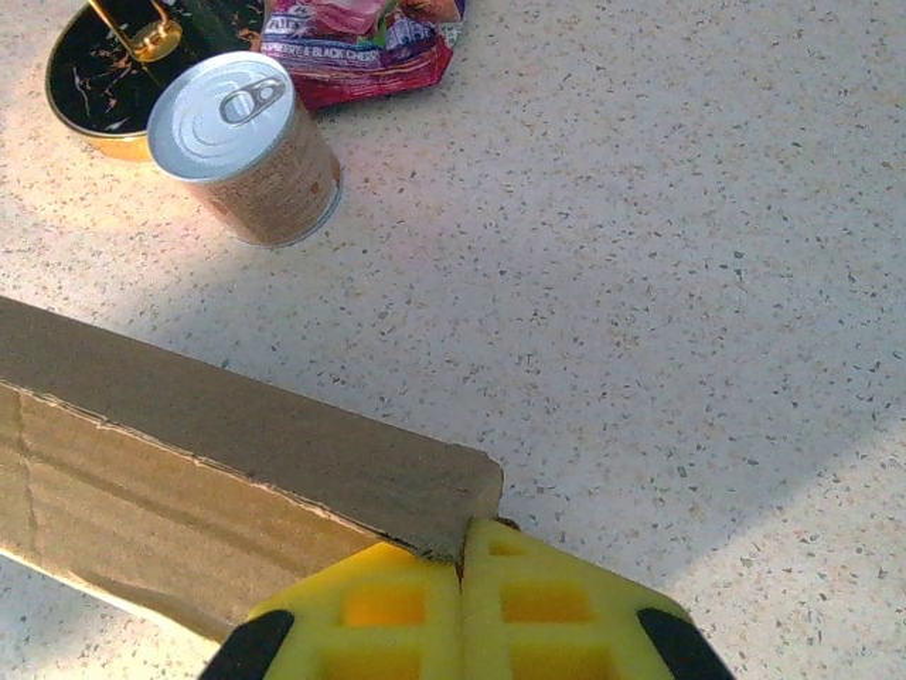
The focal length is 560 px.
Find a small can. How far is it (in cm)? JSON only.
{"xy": [231, 131], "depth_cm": 25.6}
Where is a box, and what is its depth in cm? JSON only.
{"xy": [152, 428], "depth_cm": 9.8}
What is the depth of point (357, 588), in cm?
7.1
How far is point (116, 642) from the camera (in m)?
0.243
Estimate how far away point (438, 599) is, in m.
0.066
